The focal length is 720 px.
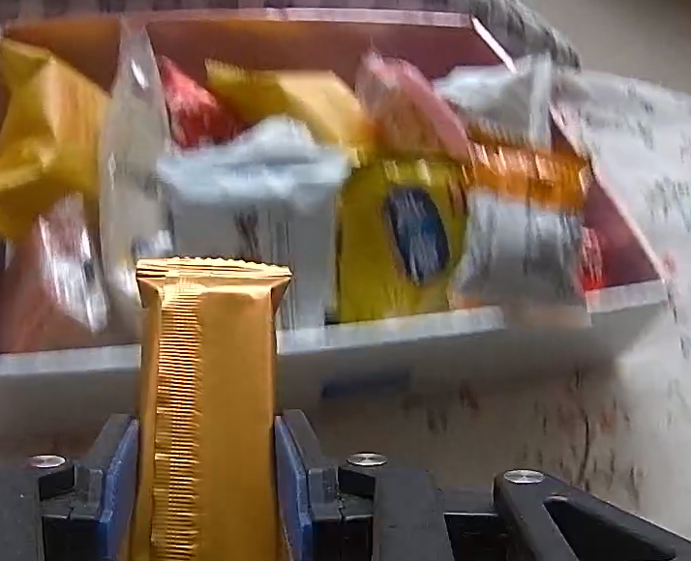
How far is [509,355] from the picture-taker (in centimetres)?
25.4

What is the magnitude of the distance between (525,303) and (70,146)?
16.6cm

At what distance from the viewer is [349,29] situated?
35.3 centimetres

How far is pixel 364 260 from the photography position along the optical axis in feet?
0.792

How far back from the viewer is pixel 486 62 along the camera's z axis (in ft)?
1.195

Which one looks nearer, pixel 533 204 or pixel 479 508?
pixel 479 508

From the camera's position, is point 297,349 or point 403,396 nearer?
point 297,349

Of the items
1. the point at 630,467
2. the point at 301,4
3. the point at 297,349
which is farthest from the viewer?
the point at 301,4

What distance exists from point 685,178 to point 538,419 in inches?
9.19

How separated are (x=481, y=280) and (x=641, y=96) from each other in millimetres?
305

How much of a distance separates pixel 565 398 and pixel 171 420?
18.5cm

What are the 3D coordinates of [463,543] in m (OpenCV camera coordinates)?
(0.017, 0.036, 0.096)

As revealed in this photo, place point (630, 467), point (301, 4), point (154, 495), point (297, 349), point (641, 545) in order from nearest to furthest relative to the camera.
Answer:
point (641, 545) → point (154, 495) → point (297, 349) → point (630, 467) → point (301, 4)

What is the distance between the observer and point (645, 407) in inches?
11.12

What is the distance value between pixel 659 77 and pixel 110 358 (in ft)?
4.476

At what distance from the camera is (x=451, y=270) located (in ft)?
0.818

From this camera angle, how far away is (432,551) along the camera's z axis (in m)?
0.080

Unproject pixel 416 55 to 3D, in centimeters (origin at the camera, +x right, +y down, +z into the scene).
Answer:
(4.0, -11.8, 37.1)

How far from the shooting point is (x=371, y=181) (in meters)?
0.243

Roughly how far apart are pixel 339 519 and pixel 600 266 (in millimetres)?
205

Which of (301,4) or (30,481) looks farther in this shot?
(301,4)

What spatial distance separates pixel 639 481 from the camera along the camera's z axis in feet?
0.845

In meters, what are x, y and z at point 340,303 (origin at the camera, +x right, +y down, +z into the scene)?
(-0.002, 0.008, 0.241)
